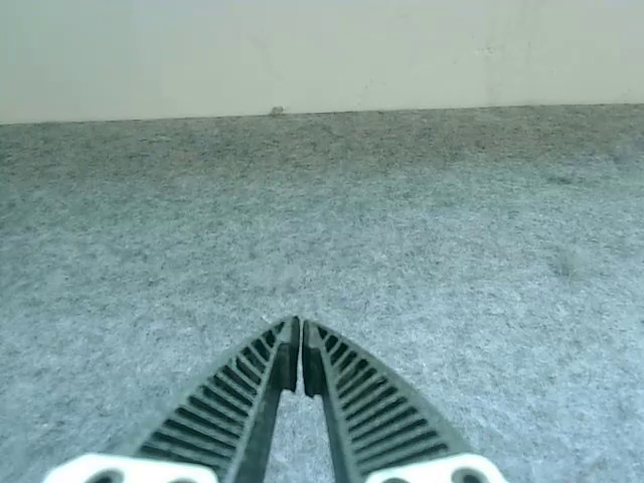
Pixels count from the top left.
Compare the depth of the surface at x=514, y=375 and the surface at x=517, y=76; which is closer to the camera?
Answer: the surface at x=514, y=375
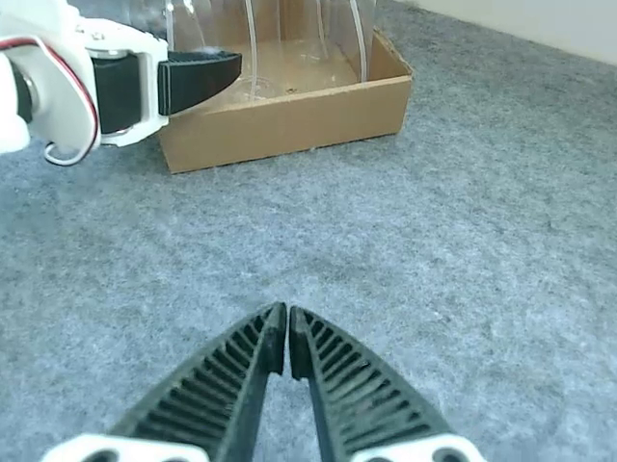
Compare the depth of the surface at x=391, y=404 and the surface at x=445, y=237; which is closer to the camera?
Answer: the surface at x=391, y=404
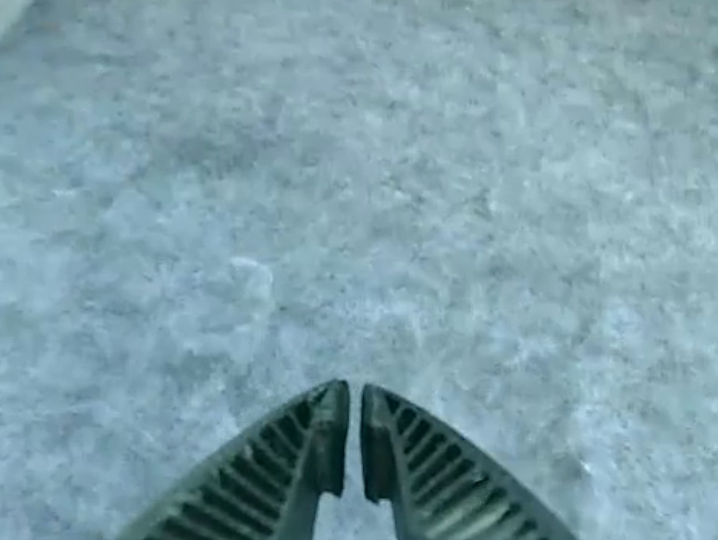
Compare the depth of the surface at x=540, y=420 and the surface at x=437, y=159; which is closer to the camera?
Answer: the surface at x=540, y=420
